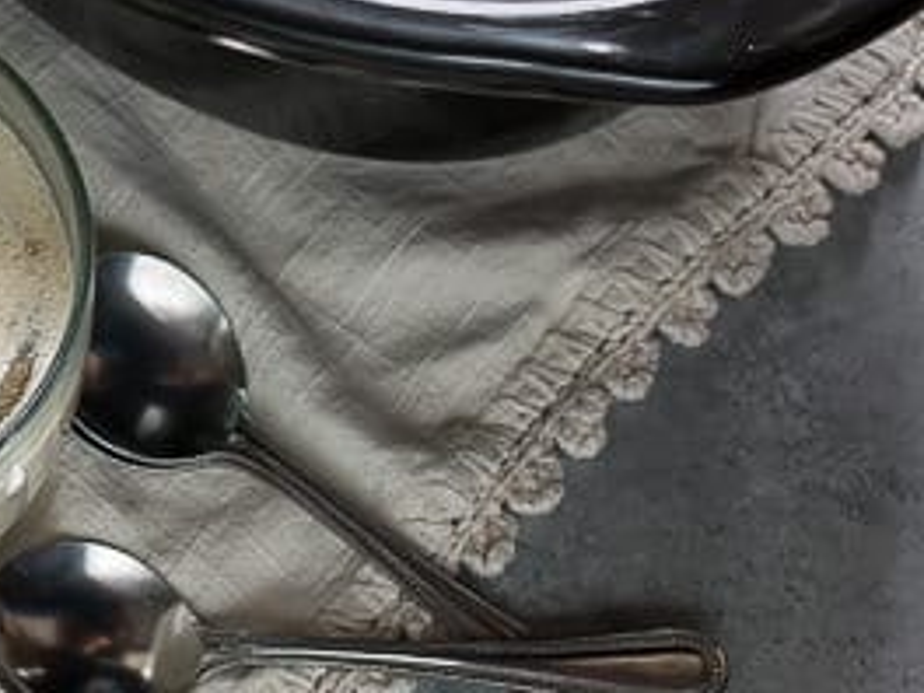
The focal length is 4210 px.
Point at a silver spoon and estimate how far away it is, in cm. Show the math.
Position in the image: (211, 418)
Endpoints: (96, 309), (512, 635)
Span in the image = √((512 − 96)² + (635 − 309)²) = 529 px
Actual span ≈ 11.6 cm
Distance = focal length × actual span / span in the image = 4210 × 11.6 / 529 = 92.3 cm
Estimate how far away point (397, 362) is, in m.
0.936
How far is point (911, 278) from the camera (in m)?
0.962
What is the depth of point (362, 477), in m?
0.926
